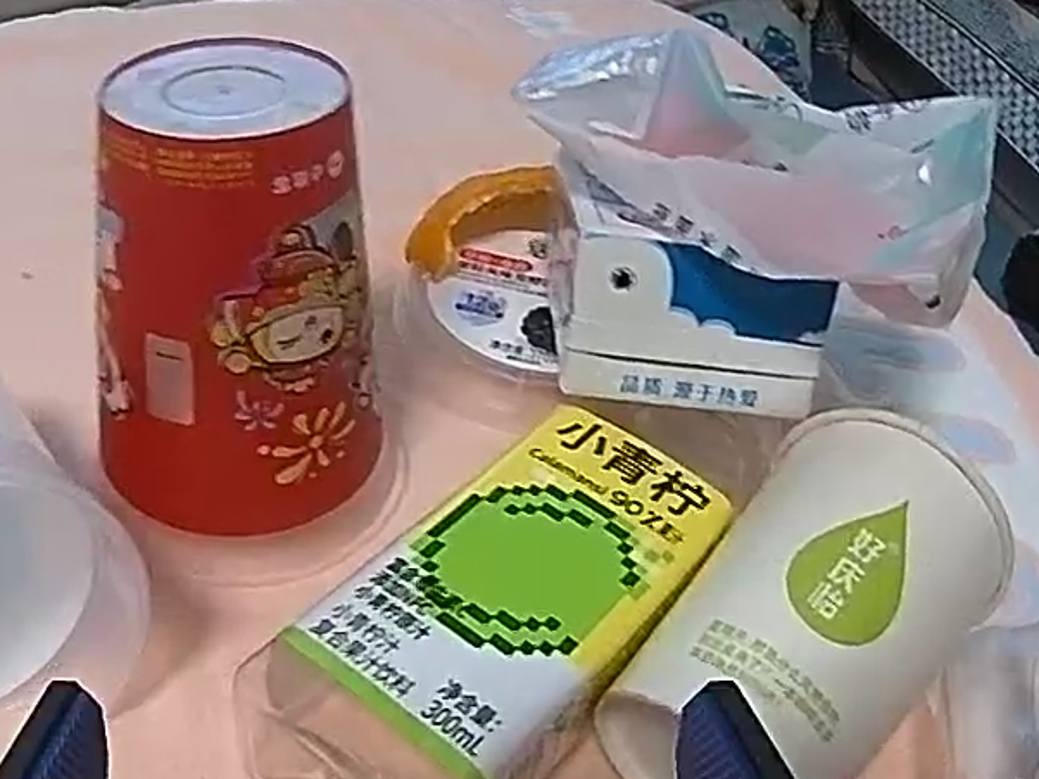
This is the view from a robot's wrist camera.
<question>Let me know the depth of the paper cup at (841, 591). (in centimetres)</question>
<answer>19.6 centimetres</answer>
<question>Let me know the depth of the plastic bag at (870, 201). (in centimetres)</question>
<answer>22.7 centimetres</answer>
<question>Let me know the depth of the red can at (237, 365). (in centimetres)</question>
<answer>23.5 centimetres</answer>
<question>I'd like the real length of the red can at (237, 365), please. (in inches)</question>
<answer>4.7 inches</answer>
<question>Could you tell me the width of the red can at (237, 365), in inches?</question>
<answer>2.4 inches</answer>
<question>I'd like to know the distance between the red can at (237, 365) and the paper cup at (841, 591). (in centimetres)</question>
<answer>13.7 centimetres</answer>
